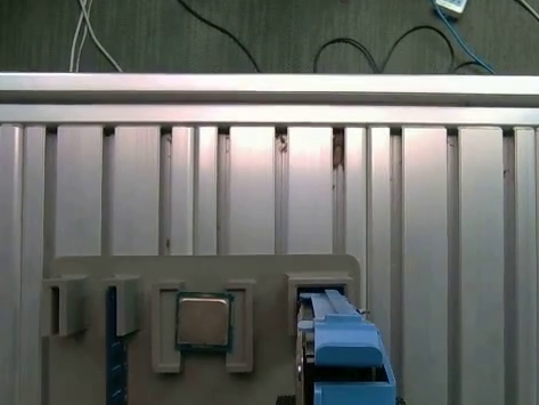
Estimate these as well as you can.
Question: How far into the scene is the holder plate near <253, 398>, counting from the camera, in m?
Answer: About 0.301 m.

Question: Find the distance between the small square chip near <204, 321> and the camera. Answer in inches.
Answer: Roughly 11.4 in.

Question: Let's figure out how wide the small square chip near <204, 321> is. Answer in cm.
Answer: 3.4 cm or so.

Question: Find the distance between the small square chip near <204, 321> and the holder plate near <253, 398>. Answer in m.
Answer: 0.063 m or so.

